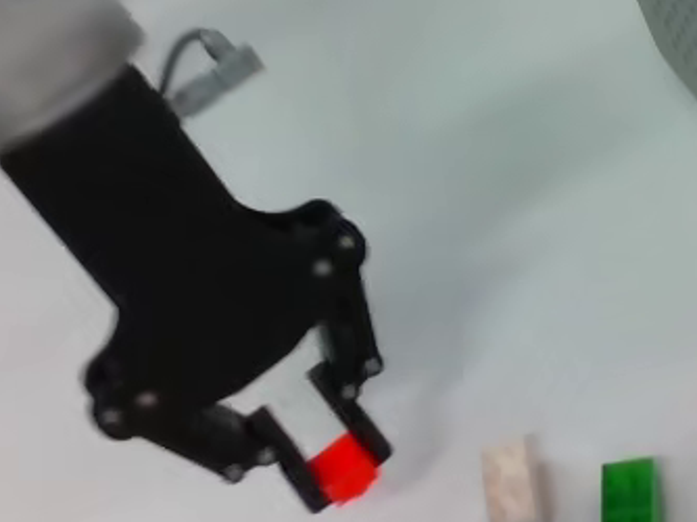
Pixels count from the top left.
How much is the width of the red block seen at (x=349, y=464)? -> 1.8 cm
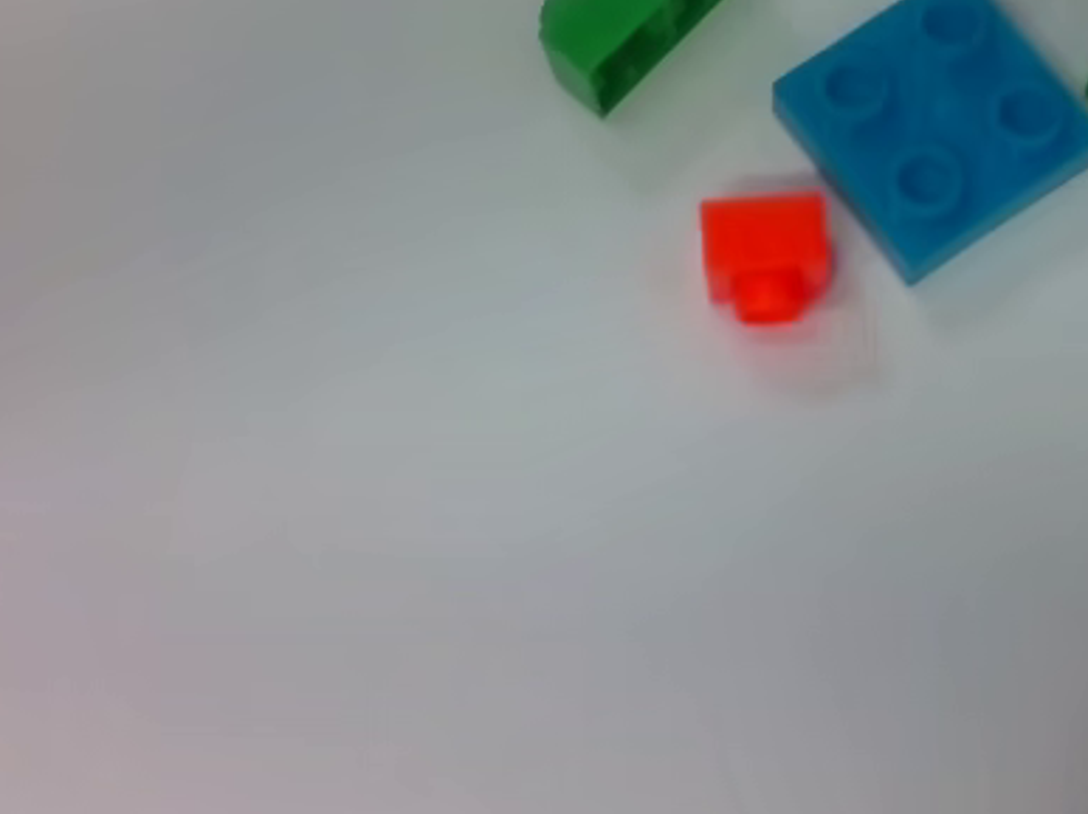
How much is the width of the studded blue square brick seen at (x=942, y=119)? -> 3.1 cm
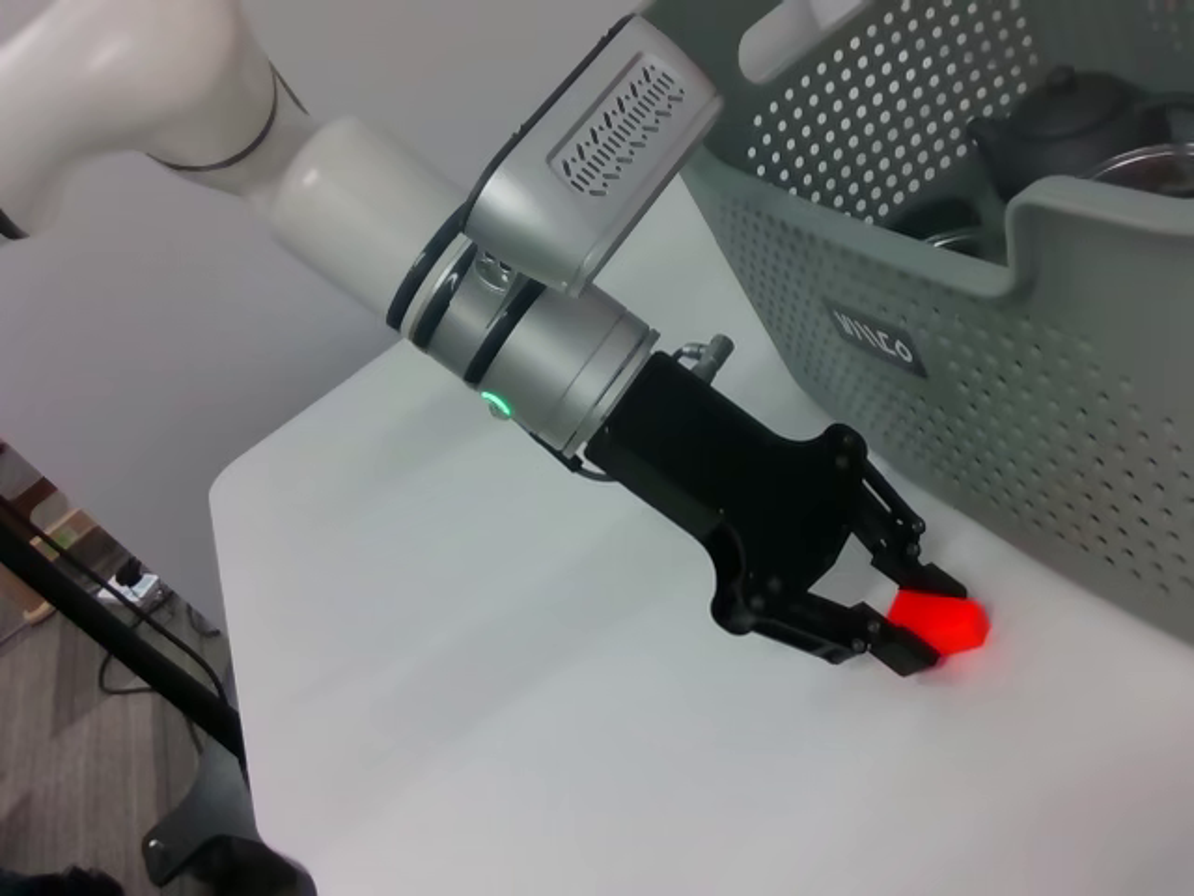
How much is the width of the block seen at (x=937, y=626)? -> 2.0 cm
